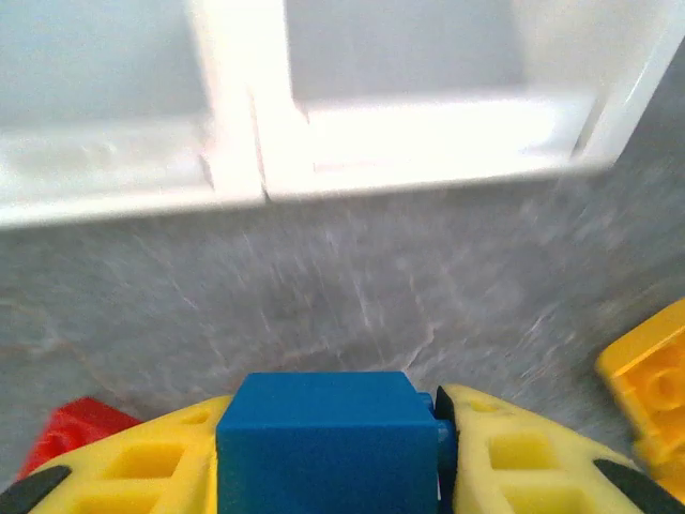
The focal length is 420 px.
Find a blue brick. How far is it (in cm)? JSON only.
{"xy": [313, 443], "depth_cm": 7.3}
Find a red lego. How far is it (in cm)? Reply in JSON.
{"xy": [84, 420], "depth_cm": 13.3}
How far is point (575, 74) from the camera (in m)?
0.14
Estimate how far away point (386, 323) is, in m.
0.16
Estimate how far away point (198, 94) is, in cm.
16.2
